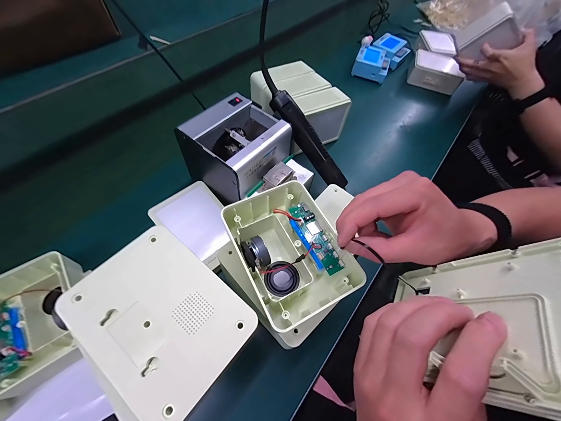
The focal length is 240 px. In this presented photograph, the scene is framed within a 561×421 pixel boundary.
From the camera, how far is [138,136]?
670mm

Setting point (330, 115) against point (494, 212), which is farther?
point (330, 115)

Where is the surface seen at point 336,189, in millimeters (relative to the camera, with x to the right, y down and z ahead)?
(99, -38, 417)

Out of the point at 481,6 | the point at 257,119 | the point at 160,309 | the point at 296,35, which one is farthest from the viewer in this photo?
the point at 296,35

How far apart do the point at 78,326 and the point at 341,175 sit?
1.300 ft

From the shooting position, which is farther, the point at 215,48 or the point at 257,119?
the point at 215,48

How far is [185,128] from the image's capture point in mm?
336

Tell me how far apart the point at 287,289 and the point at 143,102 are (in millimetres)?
700

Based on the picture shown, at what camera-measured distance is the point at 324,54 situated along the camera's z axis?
4.864 feet

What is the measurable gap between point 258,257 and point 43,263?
12.61 inches

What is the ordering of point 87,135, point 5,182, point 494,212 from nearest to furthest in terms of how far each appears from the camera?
point 494,212
point 5,182
point 87,135

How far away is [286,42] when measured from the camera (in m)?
1.501

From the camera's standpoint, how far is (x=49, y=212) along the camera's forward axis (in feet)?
1.618

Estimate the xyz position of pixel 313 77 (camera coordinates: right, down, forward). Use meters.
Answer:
(0.071, -0.288, 0.511)

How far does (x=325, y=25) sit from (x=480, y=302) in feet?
5.504

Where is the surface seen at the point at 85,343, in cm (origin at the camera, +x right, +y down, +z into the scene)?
(-14.8, 10.1, 17.9)

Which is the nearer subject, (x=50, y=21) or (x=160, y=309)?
(x=160, y=309)

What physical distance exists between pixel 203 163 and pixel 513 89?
2.317 ft

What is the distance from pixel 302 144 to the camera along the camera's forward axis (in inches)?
16.35

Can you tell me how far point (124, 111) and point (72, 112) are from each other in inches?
4.48

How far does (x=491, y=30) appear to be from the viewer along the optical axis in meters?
0.519

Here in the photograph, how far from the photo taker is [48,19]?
606 mm

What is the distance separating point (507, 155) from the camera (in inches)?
27.28
